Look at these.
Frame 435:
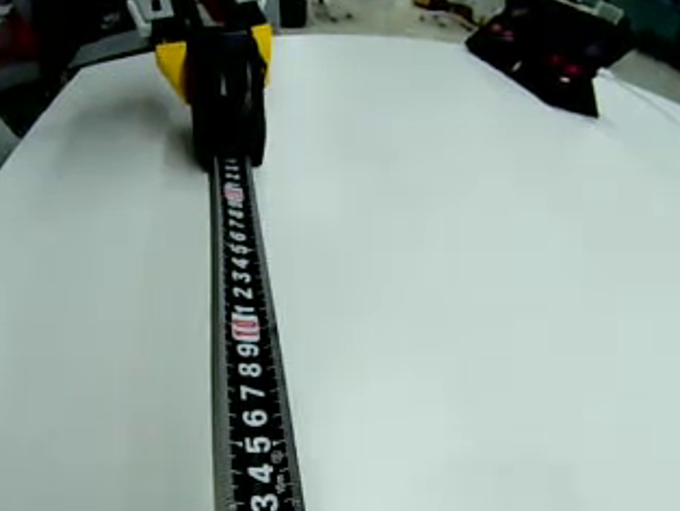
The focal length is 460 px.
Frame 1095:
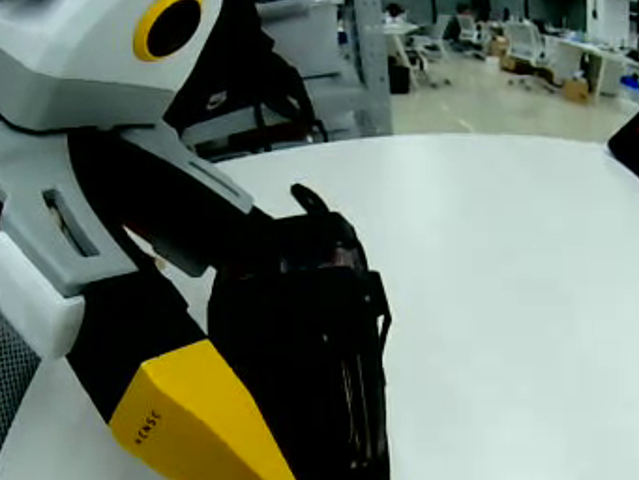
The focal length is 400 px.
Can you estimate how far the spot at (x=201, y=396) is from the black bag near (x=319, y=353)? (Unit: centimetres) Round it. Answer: 3
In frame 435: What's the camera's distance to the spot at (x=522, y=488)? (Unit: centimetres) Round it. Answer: 14
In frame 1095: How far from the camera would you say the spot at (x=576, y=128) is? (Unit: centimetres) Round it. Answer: 245
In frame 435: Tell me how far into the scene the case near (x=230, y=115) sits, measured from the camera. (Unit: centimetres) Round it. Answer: 26
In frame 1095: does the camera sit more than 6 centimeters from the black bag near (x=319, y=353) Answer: yes
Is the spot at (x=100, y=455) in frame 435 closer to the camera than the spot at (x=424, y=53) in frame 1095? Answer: yes
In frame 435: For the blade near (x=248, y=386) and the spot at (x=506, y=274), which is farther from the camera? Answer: spot at (x=506, y=274)
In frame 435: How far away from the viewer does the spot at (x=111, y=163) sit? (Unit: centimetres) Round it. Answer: 28
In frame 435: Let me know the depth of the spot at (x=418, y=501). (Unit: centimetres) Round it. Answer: 14
